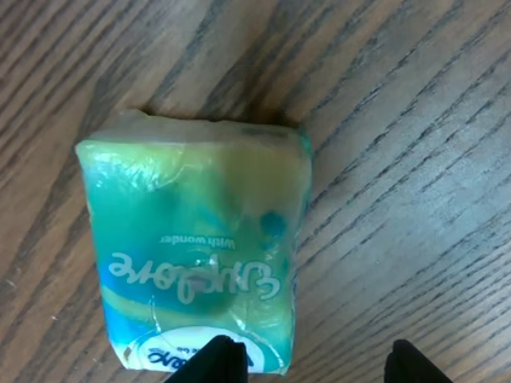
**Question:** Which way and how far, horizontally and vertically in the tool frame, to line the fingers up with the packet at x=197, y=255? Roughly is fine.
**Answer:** 3 centimeters left, then 2 centimeters up

